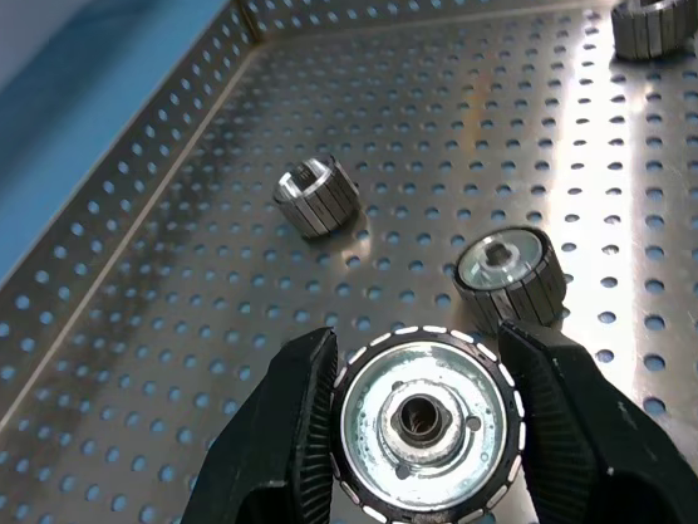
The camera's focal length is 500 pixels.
Looking at the spot at pixel (423, 488) and the spot at pixel (9, 285), what sits nearer the lens is the spot at pixel (423, 488).
Going straight from the spot at pixel (546, 440) to the spot at pixel (9, 285) covers 0.284 m.
distance from the spot at pixel (334, 204) to the spot at pixel (470, 358) is roughly 0.173 m
Judging by eye, the spot at pixel (334, 204) is 0.253 m from the camera.
Of the spot at pixel (478, 294) and the spot at pixel (419, 450), the lower depth value goes to the spot at pixel (419, 450).
